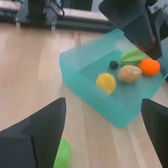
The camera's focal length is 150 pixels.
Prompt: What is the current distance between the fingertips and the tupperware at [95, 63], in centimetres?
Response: 30.7 centimetres

